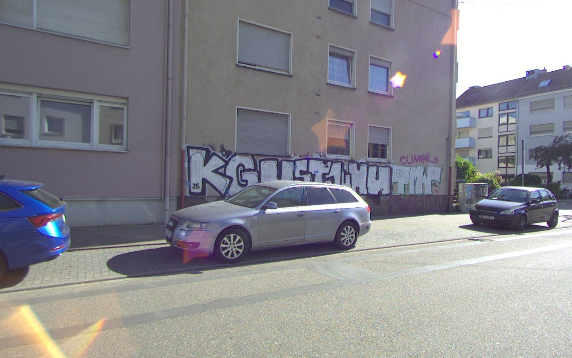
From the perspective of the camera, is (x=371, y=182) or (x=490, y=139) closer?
(x=371, y=182)

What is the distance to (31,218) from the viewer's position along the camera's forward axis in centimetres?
473

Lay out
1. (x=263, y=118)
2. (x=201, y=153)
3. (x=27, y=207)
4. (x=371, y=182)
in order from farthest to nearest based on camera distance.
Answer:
(x=371, y=182)
(x=263, y=118)
(x=201, y=153)
(x=27, y=207)

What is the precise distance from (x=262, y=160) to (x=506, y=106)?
152 feet

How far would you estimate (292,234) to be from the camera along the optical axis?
23.3ft

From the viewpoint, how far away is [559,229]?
11546 millimetres

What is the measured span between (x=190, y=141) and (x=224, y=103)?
1670 millimetres

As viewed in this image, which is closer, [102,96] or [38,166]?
[38,166]

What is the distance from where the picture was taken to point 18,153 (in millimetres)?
8197

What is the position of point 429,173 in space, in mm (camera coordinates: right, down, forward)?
(6694, -274, 16217)

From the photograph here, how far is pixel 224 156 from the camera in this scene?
1095 centimetres

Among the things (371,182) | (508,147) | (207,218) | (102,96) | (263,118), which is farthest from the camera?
(508,147)

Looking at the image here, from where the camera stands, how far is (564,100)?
1593 inches

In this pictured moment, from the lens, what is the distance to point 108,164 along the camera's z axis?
919 centimetres

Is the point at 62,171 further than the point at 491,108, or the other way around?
the point at 491,108

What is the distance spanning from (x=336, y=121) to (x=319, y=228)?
6842 mm

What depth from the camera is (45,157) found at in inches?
333

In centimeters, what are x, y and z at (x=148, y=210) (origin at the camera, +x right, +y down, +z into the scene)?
(-394, 86, 977)

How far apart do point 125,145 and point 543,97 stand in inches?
1943

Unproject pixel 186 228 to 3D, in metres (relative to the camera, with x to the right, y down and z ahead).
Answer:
(-1.85, 0.89, 6.35)

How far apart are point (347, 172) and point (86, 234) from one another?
928 cm

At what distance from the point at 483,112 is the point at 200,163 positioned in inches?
1945

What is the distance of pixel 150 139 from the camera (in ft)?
31.9
